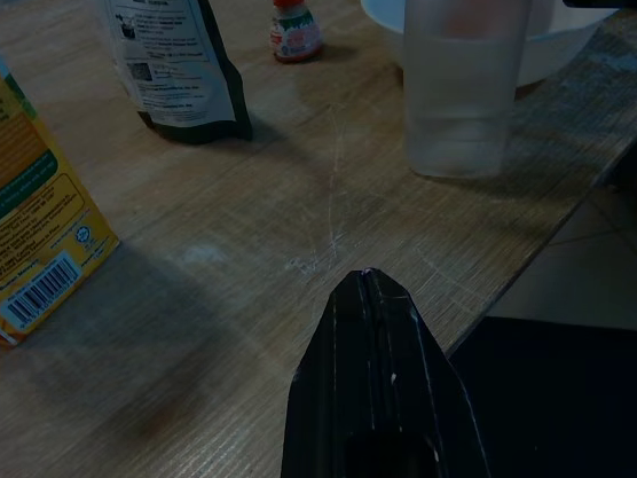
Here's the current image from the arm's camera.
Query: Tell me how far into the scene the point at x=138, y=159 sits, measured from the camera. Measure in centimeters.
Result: 29.4 cm
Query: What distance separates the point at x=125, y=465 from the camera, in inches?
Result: 6.5 in
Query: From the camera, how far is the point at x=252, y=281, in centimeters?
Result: 21.5 cm
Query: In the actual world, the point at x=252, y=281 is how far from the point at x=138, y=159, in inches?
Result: 5.3 in
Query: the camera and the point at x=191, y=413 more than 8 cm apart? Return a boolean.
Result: true
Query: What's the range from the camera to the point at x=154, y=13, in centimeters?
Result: 23.2 cm
